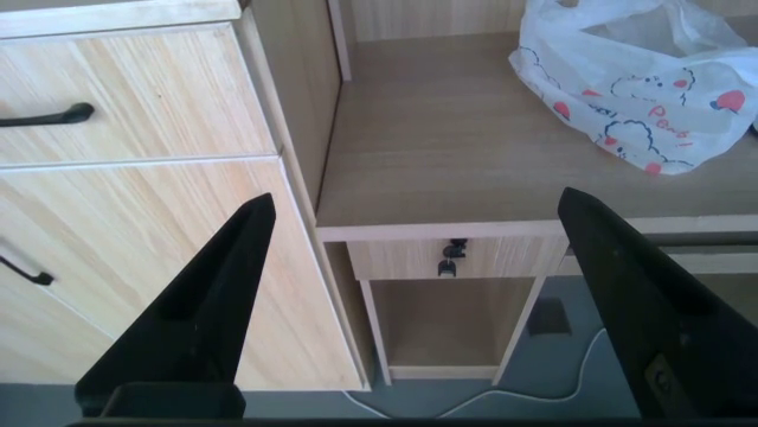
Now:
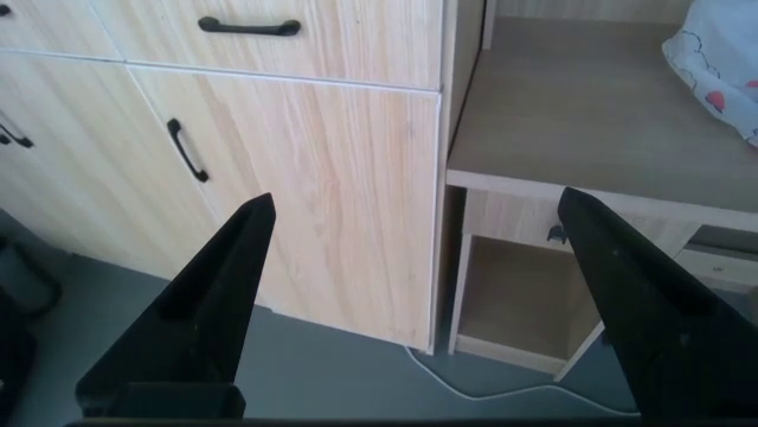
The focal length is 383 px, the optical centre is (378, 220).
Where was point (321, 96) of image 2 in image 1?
[149, 177]
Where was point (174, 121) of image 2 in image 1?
out of view
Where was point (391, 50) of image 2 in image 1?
[210, 120]
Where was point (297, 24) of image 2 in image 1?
[88, 106]
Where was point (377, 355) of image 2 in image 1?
[314, 405]
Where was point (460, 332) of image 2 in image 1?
[391, 364]
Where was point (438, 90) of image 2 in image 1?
[277, 153]
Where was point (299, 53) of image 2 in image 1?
[104, 137]
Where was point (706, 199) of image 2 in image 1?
hidden
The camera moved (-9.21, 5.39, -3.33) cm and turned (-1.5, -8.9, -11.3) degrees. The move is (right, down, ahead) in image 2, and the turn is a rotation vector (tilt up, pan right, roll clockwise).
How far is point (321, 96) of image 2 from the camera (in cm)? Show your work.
Same point in image 1: (149, 177)
Lens distortion: small
With the camera's turn undone = (149, 177) rotated by (1.5, 8.9, 11.3) degrees = (235, 135)
Disparity in x = 235 - 321 = -86 px
Pixels from centre = 235 - 378 = -143 px
Depth = (focal length * move right - pixels from centre * move ahead) / disparity = (383 * (-9.21) - (-143) * (-3.33)) / (-86) = (-3527.43 - 476.19) / (-86) = -4003.62 / (-86) = 46.6 cm
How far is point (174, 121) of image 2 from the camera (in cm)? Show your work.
Same point in image 1: out of view, so can't triangulate
Estimated depth: about 54.1 cm
